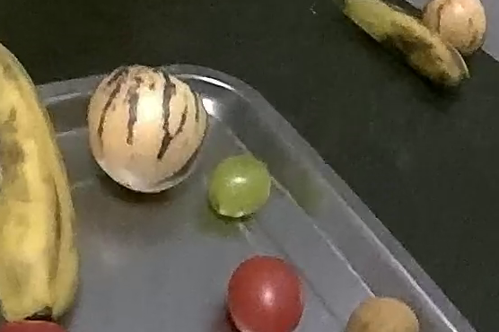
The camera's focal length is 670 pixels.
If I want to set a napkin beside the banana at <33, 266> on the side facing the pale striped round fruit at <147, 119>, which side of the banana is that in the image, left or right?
right
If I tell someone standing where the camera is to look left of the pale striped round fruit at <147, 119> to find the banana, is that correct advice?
yes
